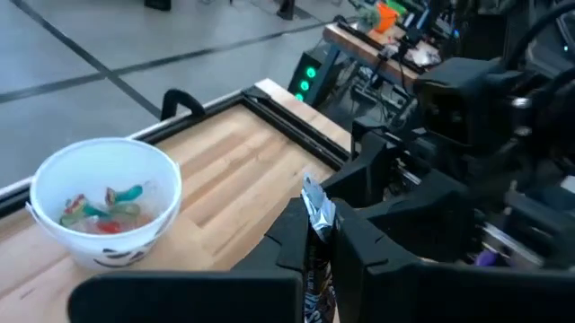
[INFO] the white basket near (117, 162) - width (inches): 5.8
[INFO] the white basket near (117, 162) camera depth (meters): 0.378
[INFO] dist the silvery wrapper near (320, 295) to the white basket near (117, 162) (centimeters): 37.0
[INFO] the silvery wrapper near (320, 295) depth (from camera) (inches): 3.8
